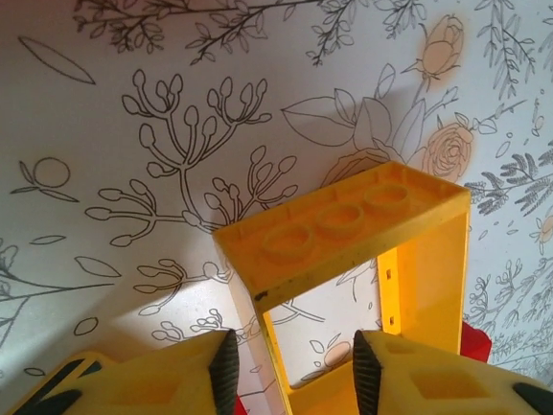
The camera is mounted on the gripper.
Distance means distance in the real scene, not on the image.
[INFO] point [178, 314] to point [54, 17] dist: 78 mm.
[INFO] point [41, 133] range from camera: 78 mm.
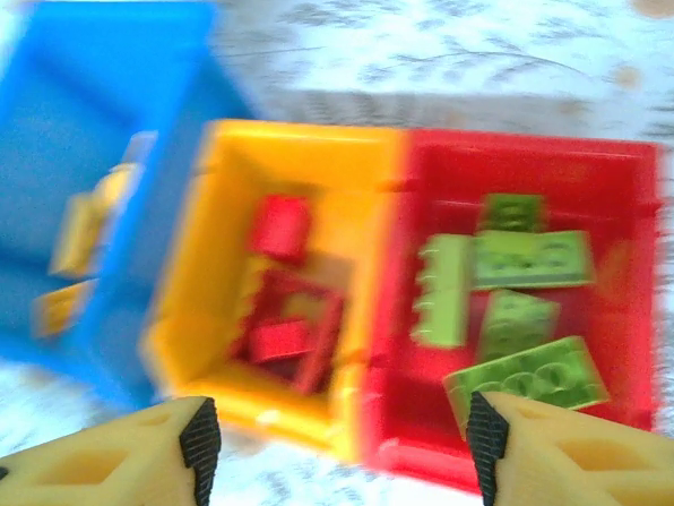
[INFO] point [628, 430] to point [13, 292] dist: 371 mm.
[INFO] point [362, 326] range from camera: 213 mm.
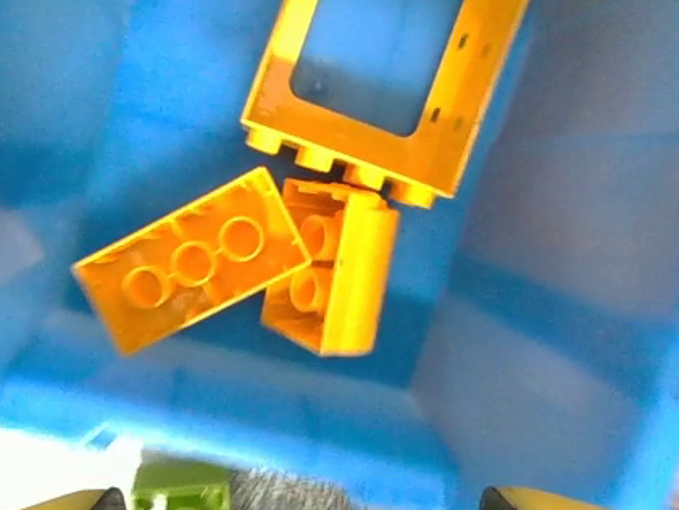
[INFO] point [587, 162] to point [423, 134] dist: 60 mm.
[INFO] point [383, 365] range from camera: 224 mm.
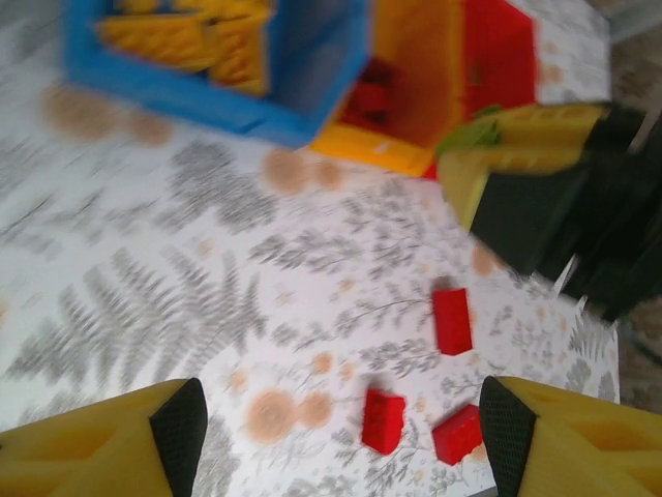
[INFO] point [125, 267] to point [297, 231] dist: 131 mm.
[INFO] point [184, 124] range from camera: 289 mm.
